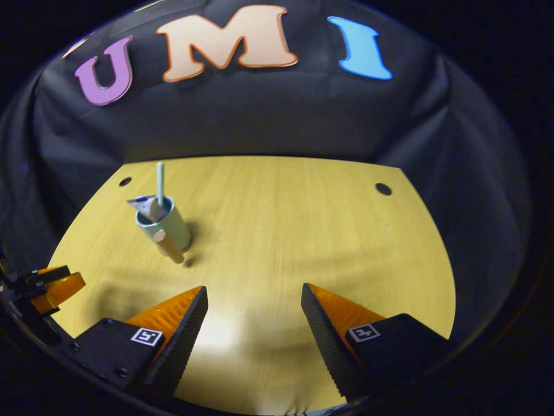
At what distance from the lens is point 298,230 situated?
368 millimetres

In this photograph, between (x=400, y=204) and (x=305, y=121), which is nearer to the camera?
(x=400, y=204)

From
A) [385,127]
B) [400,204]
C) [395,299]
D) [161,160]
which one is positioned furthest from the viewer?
[161,160]

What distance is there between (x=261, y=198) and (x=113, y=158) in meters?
0.641

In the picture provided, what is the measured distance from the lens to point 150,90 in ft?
1.103

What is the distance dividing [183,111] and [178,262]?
18.18 inches

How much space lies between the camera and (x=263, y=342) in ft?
0.687

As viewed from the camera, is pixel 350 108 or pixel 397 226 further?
pixel 350 108

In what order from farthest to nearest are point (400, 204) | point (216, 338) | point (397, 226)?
point (400, 204), point (397, 226), point (216, 338)

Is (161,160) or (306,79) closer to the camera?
(306,79)

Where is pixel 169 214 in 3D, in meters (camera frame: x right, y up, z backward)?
(-0.158, -0.010, -0.244)

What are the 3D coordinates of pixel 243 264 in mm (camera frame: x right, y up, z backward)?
(-56, -113, -310)

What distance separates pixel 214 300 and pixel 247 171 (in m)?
0.383

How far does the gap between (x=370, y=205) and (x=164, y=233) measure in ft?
1.430

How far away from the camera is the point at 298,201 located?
1.396 ft

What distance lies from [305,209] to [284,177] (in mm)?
137

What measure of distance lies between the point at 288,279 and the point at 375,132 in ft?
1.758

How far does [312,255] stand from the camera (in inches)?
12.84

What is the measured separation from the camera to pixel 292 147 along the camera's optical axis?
1.792ft

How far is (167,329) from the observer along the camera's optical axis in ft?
0.214

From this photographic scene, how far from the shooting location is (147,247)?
12.48 inches

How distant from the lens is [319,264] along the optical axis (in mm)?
312

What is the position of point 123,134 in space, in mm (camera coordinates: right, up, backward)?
(-515, 301, -429)
